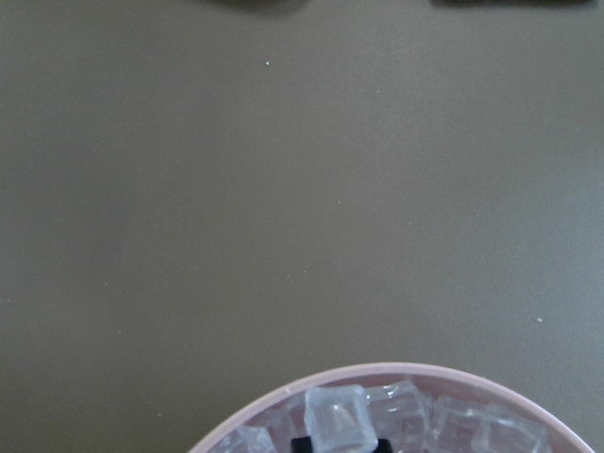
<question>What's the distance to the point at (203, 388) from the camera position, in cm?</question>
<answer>Approximately 23.6 cm.</answer>
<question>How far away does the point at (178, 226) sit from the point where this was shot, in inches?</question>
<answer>Approximately 9.8 in.</answer>
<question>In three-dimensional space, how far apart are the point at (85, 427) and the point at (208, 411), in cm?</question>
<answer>Approximately 6.3 cm.</answer>
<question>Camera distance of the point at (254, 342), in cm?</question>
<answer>Approximately 24.3 cm.</answer>
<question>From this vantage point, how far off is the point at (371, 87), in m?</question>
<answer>Approximately 0.277 m.</answer>
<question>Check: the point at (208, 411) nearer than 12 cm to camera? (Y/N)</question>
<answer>N.</answer>
